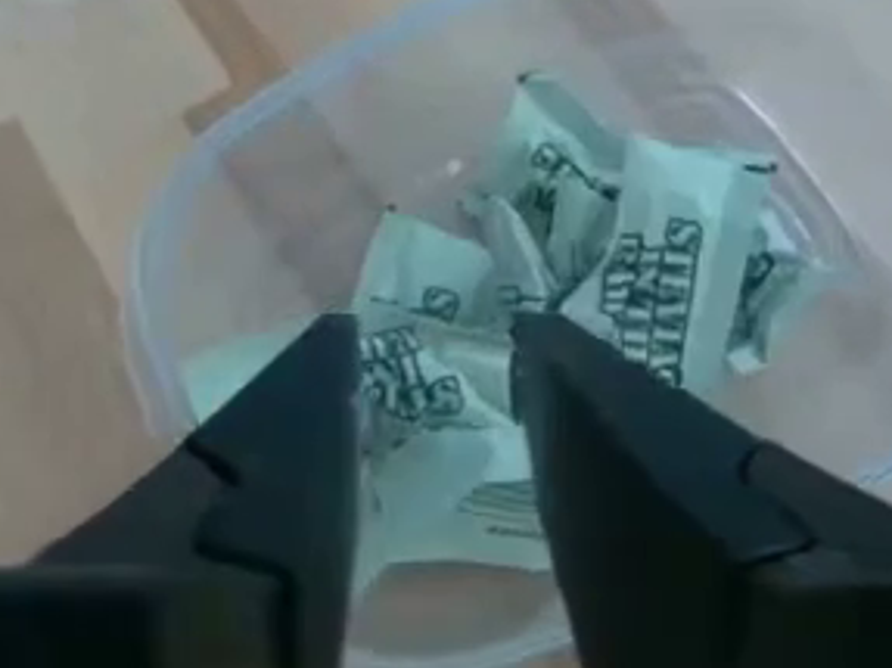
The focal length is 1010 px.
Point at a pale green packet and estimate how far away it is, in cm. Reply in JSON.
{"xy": [654, 299], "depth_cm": 17.2}
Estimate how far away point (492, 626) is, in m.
0.18
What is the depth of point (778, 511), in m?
0.07
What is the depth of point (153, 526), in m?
0.06
